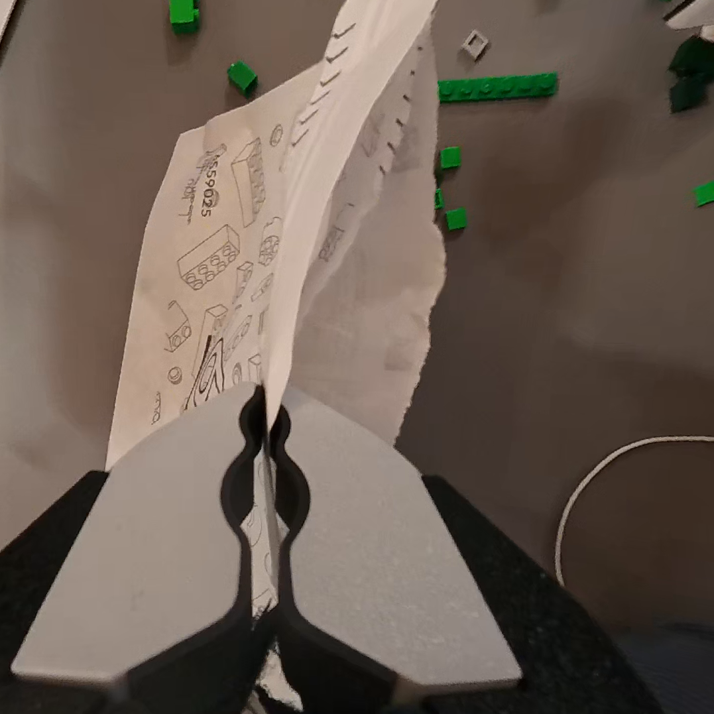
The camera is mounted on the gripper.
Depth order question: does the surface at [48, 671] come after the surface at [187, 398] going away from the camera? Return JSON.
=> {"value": false}
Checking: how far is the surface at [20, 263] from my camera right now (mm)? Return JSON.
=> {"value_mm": 229}
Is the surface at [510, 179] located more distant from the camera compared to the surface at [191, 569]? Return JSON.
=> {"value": true}
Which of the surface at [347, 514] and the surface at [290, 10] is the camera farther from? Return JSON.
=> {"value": "surface at [290, 10]"}
